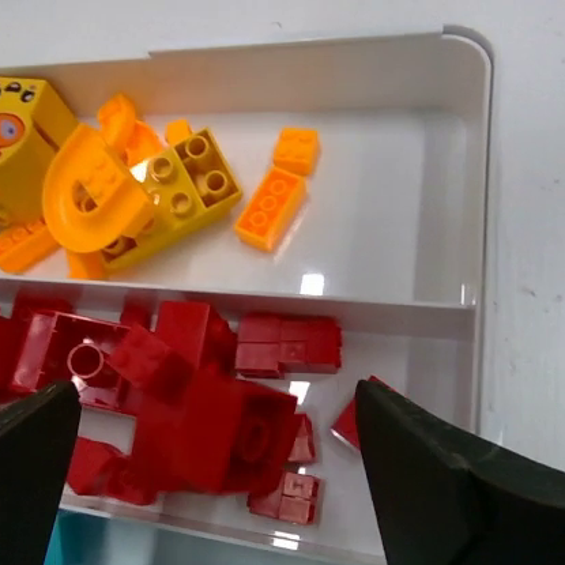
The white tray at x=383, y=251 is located 10.0 cm from the end effector's fingertips.
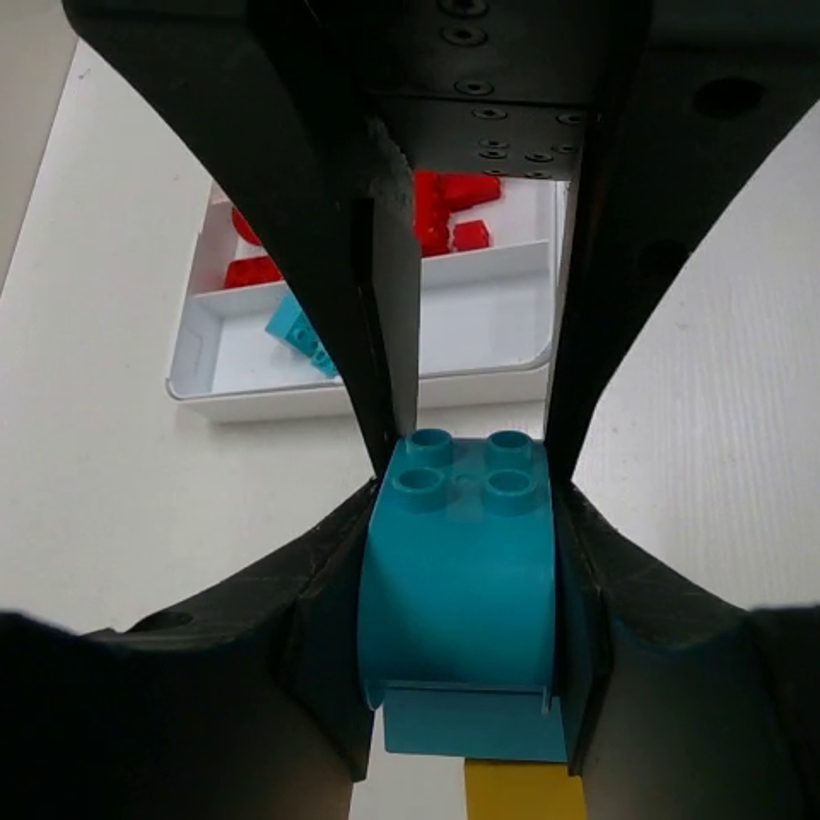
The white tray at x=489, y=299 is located 30.0 cm from the end effector's fingertips.
